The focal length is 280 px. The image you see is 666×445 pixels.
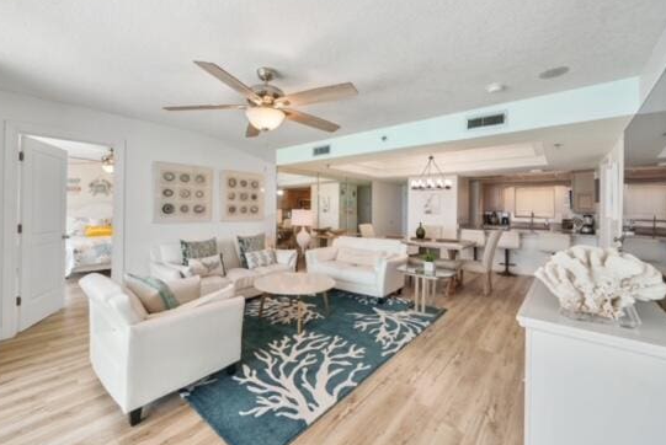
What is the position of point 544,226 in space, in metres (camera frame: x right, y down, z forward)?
(4.66, 0.06, 6.59)

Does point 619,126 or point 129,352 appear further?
point 619,126

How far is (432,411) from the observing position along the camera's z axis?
6.67 feet

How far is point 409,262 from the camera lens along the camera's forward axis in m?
4.84

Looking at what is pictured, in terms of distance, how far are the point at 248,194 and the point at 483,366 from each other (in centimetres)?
425

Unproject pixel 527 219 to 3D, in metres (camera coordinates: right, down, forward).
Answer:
(4.61, -0.11, 7.06)

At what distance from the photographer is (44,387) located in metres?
2.07

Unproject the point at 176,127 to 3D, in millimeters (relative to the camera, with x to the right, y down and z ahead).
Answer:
(-2367, -1444, 4031)

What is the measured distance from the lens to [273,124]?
7.58ft

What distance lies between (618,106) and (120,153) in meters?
5.48

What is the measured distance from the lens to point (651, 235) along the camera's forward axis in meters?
1.52

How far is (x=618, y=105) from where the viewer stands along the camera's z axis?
2.58 meters

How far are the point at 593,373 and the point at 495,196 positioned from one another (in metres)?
7.25

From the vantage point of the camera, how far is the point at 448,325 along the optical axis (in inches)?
136

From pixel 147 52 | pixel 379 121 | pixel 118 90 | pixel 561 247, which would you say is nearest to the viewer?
pixel 147 52

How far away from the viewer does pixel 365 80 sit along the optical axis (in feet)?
8.33

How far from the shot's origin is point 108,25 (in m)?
1.69

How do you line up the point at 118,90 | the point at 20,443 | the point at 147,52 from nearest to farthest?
1. the point at 20,443
2. the point at 147,52
3. the point at 118,90

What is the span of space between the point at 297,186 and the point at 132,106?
7090 mm

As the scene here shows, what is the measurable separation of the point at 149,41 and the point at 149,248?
2.97 meters

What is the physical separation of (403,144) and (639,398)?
335 centimetres

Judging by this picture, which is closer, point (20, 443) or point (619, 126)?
point (20, 443)

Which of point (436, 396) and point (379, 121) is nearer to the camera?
point (436, 396)
